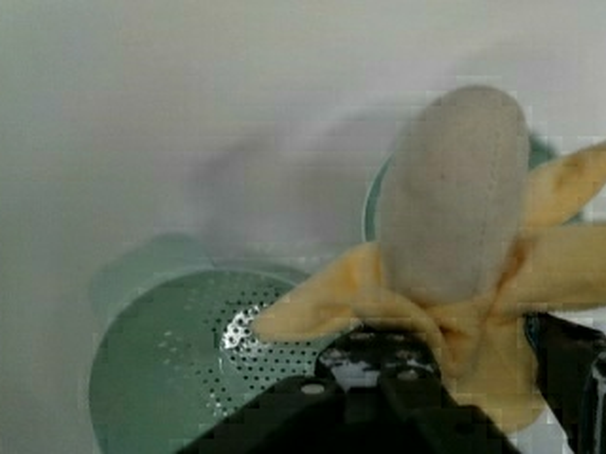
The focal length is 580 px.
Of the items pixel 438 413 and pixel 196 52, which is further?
pixel 196 52

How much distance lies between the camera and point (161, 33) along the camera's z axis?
1.345ft

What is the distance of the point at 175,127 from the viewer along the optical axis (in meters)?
0.406

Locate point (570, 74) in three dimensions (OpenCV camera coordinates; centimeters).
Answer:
(18.2, -10.4, 38.4)

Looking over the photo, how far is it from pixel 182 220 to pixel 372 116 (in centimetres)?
14.5

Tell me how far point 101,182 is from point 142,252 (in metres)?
0.056

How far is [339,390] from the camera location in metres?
0.108

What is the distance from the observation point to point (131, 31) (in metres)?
0.412

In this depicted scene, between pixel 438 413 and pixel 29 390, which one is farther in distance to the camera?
pixel 29 390

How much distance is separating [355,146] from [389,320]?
25.4 centimetres

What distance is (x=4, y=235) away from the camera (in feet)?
1.317

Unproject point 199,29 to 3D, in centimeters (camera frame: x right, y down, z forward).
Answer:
(-7.0, -13.6, 40.7)

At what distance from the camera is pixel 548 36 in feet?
1.272

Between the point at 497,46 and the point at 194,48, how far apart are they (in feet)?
0.681

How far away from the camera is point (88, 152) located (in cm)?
40.8

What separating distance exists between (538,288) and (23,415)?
34.7 centimetres

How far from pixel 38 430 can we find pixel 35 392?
24 mm

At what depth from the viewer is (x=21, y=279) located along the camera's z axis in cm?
39.7

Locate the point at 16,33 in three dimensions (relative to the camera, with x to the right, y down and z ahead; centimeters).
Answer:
(-19.4, -13.2, 41.5)

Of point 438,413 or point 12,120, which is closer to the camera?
point 438,413

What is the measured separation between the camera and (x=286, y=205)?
1.294 ft
